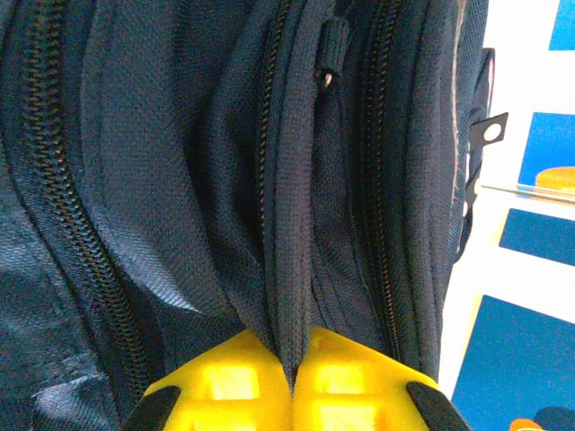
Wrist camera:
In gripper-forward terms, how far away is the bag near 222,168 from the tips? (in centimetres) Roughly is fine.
1 cm
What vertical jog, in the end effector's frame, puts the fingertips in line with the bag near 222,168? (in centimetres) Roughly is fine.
up by 5 cm
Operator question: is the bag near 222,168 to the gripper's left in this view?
yes
